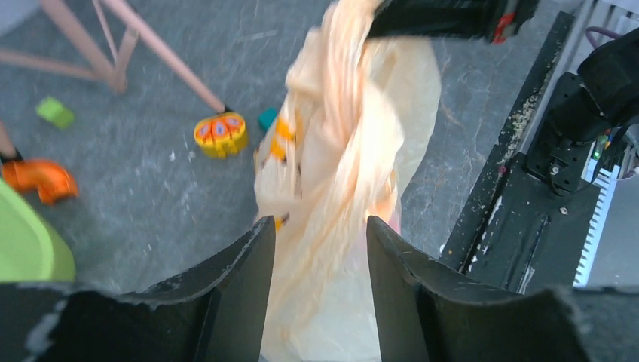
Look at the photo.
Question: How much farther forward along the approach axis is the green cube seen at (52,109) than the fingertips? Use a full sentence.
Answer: Depth-wise, along the approach, the green cube seen at (52,109) lies in front of the fingers by 25.3 cm.

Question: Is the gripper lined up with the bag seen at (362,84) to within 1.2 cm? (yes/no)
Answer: no

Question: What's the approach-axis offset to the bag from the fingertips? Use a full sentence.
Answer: The axial distance from the jaws to the bag is 8.7 cm.

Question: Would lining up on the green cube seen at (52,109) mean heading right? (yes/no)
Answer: no

